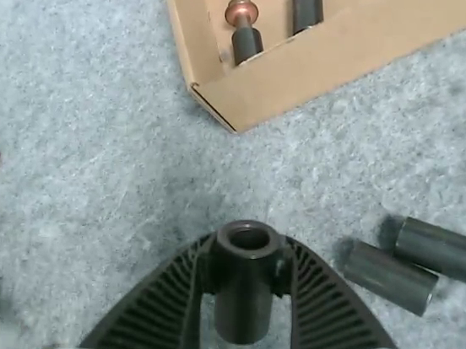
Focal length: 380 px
**right or left: where does the copper bolt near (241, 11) have to go to get to the cardboard box near (384, 13)? Return JSON.**
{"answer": "right"}

**Is the width of the copper bolt greater than 1.2 inches? Return JSON.**
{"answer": false}

